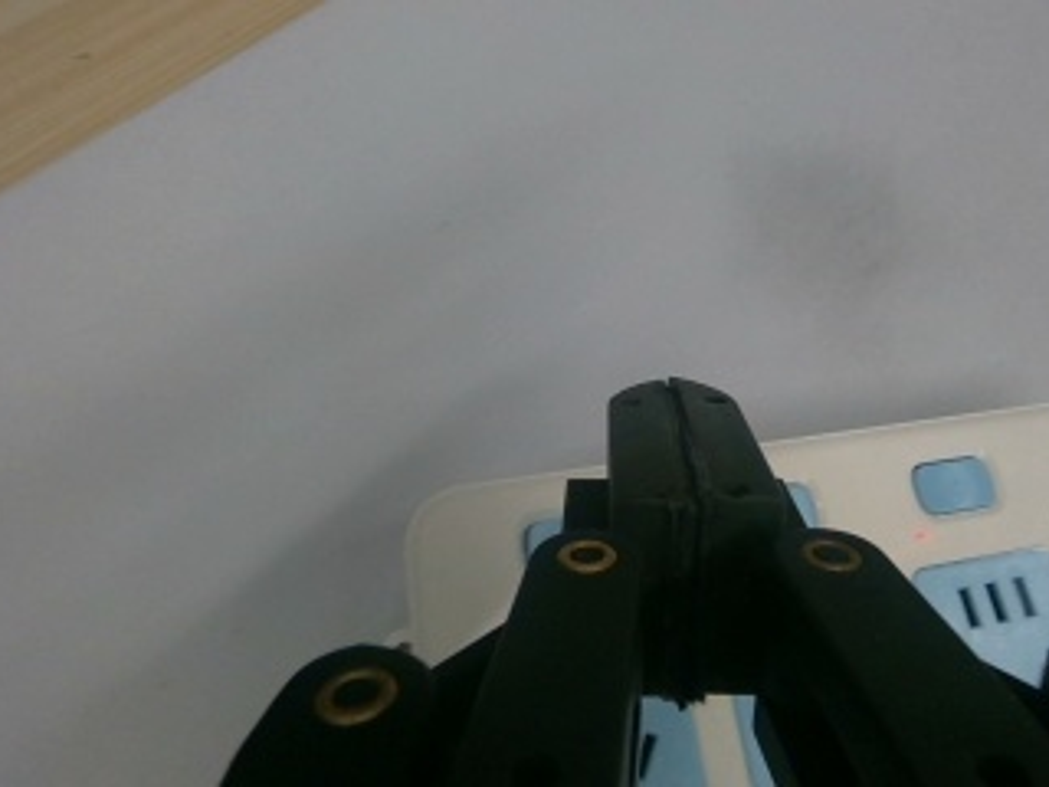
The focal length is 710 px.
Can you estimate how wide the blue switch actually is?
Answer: 1.1 cm
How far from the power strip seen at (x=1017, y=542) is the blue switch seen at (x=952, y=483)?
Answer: 1.8 cm
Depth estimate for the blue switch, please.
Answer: 15.2 cm
